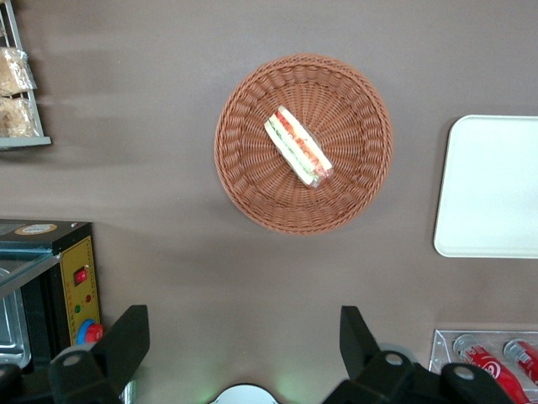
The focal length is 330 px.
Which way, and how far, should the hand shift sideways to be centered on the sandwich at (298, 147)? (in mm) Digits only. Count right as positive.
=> +56
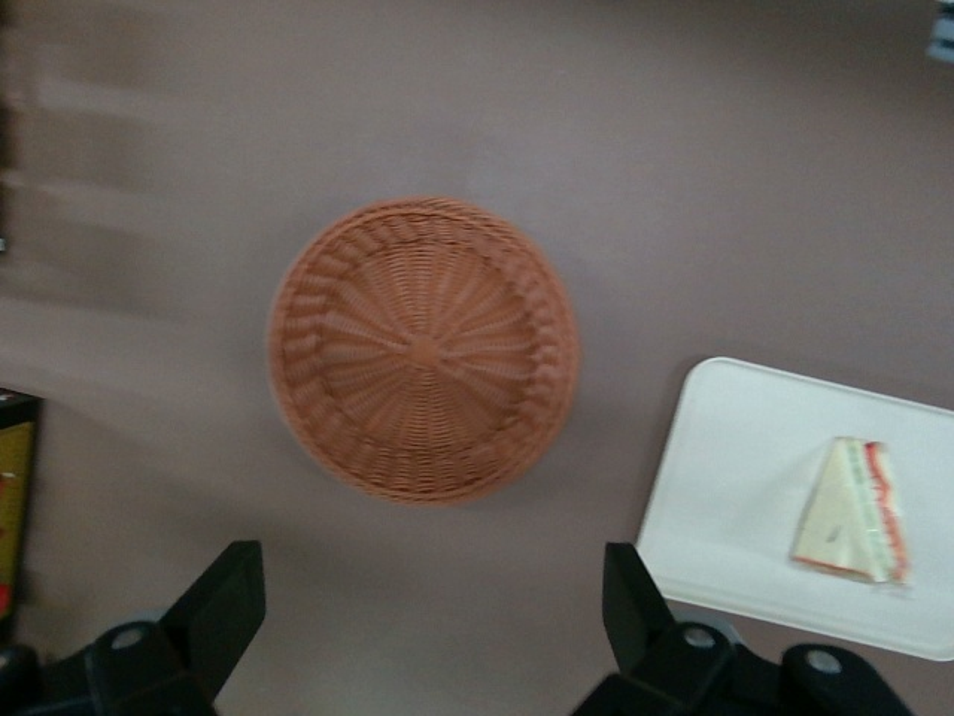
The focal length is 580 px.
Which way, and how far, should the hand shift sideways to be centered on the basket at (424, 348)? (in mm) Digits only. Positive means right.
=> -43
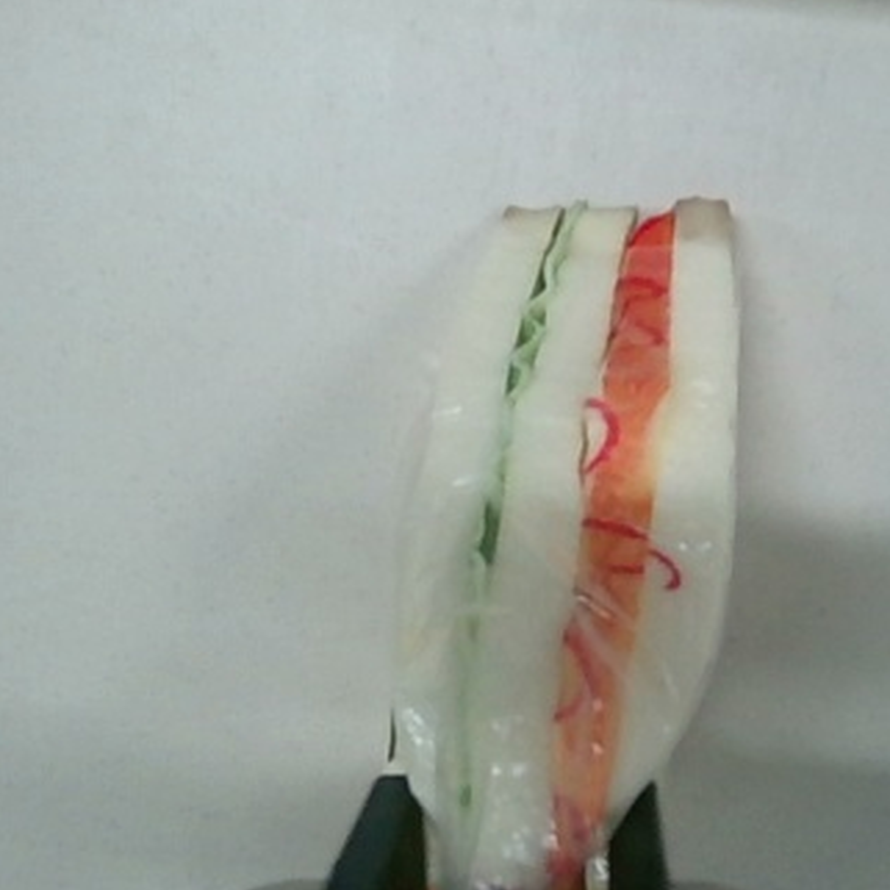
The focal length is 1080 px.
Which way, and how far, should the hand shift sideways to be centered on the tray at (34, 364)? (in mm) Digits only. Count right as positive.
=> -106
